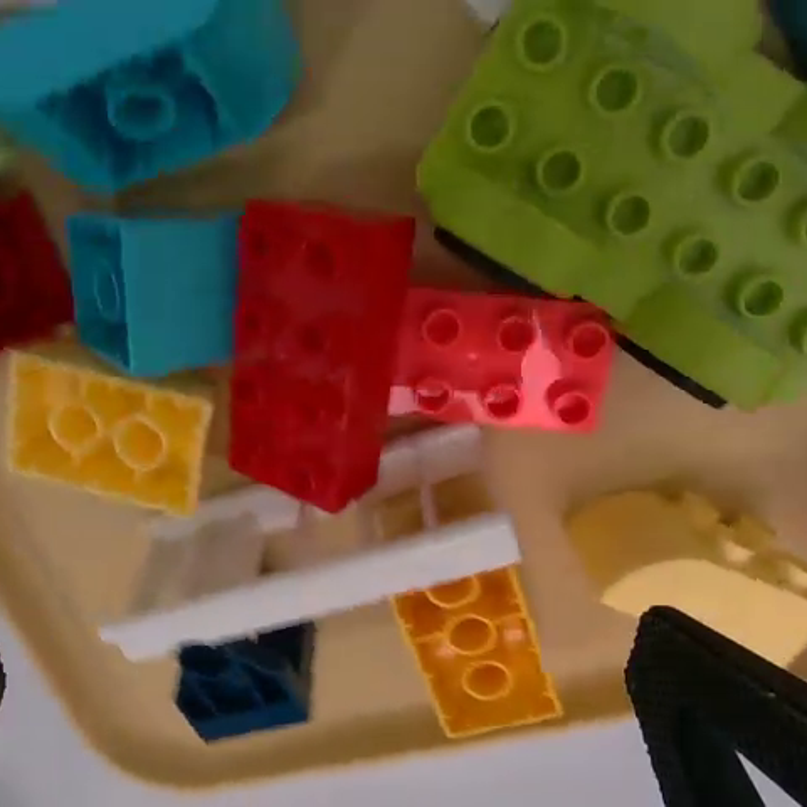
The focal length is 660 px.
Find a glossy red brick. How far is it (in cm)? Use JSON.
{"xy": [320, 353], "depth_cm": 13.5}
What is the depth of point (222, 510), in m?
0.18
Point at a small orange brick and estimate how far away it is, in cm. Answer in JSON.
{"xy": [479, 653], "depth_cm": 16.9}
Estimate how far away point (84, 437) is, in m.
0.15
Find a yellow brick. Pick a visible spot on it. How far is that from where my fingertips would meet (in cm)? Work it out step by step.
Where the fingertips would meet: at (317, 648), depth ≈ 9.5 cm
Yellow brick: at (106, 431), depth ≈ 15.4 cm
Forward = object depth - fingertip depth = 15.4 - 9.5 = 5.9 cm
Right of the fingertips ≈ -4.9 cm
Down from the fingertips ≈ -2.9 cm
Straight-line distance = √(forward² + right² + down²) = √(5.9² + (-4.9)² + (-2.9)²) = 8.2 cm
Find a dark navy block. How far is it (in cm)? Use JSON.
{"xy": [246, 681], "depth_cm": 16.1}
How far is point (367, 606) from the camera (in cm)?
19.5
